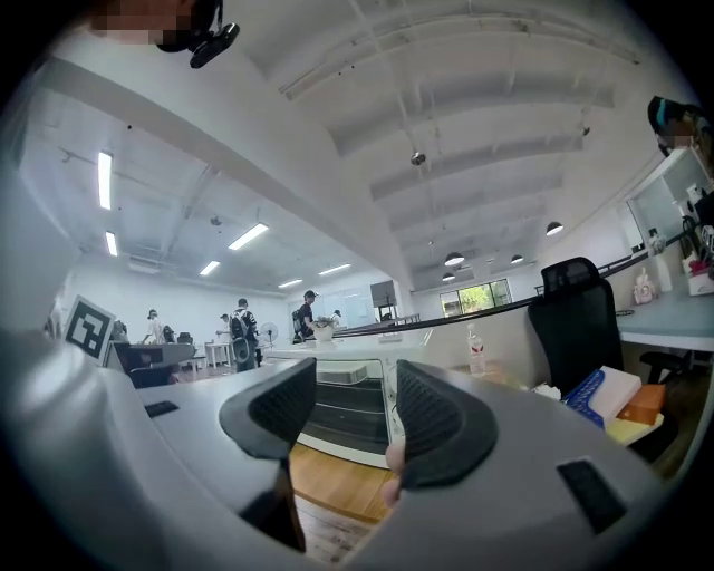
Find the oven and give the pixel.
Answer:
(348,417)

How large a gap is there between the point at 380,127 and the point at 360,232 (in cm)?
162.5

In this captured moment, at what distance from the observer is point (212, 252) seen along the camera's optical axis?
13.599 ft

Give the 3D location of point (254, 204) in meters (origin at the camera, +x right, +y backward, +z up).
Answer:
(-2.125, -3.034, 1.573)

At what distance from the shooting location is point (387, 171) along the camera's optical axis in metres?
2.849

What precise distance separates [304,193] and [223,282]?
6062 mm

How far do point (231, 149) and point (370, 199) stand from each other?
2.945m

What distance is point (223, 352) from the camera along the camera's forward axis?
4.579m

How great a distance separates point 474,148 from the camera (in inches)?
89.76

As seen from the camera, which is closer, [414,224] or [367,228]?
[367,228]

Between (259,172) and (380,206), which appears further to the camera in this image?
(380,206)

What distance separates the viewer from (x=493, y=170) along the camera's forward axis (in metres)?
2.644

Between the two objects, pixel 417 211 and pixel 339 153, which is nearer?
pixel 339 153

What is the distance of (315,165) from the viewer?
5.397ft

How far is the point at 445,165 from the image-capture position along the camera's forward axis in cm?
271.9

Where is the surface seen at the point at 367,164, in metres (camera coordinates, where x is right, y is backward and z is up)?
(0.189, -2.650, 2.053)

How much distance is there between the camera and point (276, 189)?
1.164 m

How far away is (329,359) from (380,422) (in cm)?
15.9
